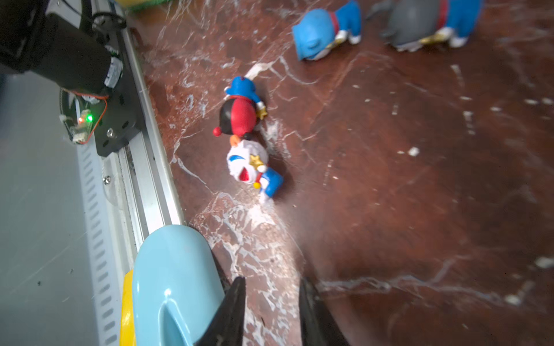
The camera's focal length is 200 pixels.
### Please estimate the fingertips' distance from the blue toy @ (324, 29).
About 15.3 centimetres from the blue toy @ (324, 29).

